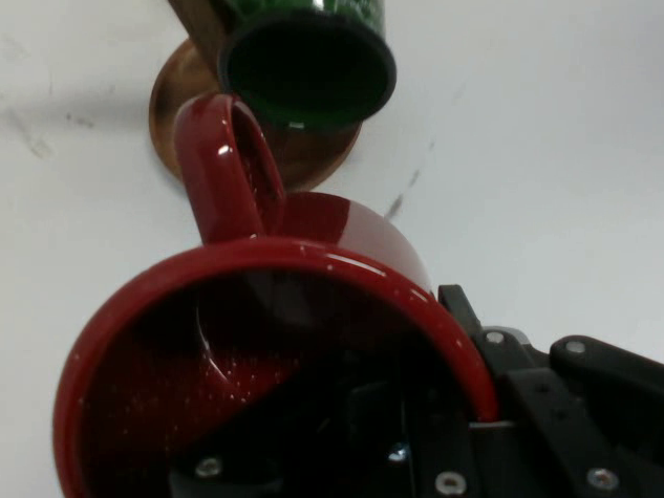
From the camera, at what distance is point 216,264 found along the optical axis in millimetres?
127

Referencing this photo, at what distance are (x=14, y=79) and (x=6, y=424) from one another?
24.7 cm

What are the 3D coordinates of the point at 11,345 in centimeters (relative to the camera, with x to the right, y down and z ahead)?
(-20.0, 6.0, 39.9)

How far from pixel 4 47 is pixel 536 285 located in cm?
41.5

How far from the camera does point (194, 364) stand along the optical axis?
18.8cm

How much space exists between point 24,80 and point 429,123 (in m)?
0.29

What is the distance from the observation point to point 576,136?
1.292ft

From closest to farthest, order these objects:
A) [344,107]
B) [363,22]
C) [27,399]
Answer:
[363,22], [344,107], [27,399]

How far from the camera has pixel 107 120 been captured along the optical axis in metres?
0.45

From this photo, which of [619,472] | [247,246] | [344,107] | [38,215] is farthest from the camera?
[38,215]

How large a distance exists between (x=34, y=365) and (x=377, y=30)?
0.28 m

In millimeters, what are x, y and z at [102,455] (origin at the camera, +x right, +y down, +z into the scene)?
(-52, 47, 146)

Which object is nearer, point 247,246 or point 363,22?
point 247,246

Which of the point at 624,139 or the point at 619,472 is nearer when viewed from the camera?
the point at 619,472

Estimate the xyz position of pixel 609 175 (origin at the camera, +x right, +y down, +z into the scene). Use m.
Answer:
(0.167, -0.044, 0.383)

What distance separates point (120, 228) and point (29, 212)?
66 mm

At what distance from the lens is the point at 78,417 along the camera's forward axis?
134 mm

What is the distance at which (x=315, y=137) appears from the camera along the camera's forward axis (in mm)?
404

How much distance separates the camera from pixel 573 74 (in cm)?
40.7

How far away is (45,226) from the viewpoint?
42.4 centimetres

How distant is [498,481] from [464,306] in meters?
0.07

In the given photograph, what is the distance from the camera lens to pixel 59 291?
40.7cm

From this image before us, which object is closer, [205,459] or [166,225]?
[205,459]
